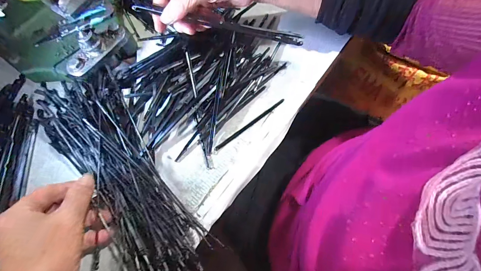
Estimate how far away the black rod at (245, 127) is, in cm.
30.3
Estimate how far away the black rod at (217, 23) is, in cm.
29.0
